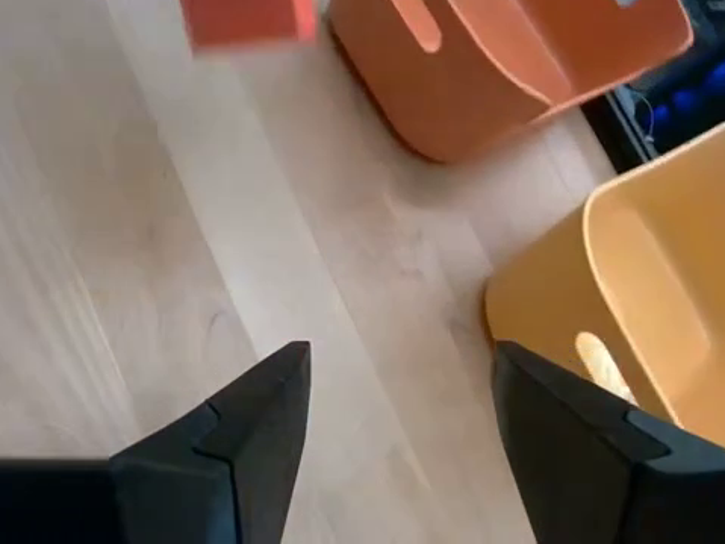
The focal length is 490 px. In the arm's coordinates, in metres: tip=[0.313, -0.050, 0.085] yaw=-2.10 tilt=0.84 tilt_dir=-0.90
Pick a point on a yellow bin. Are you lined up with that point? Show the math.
Yellow bin: pixel (648, 284)
Going straight down, the gripper lands at: (286, 412)
Gap right in the picture: about 0.236 m
Gap up in the picture: about 0.094 m
Picture right, in the arm's axes = (cos(yaw), sin(yaw)) = (cos(-2.10), sin(-2.10)) = (-0.505, -0.863)
Picture up, in the arm's axes = (-sin(yaw), cos(yaw)) = (0.863, -0.505)
Move = gap right * picture right + gap up * picture up = 0.236 * (-0.505, -0.863) + 0.094 * (0.863, -0.505) = (-0.038, -0.251) m
Target = tip + move = (0.313, -0.050) + (-0.038, -0.251) = (0.275, -0.301) m
Distance to move = sqrt((-0.038)^2 + (-0.251)^2) = 0.254 m
Lined up (within 0.02 m)? 0.254 >= 0.02, so no
